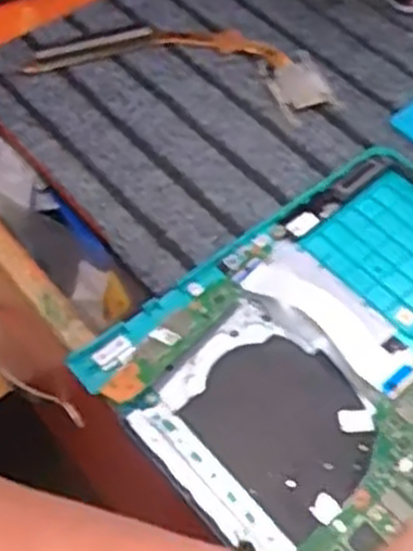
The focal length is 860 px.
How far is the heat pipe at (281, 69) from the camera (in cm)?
58.5
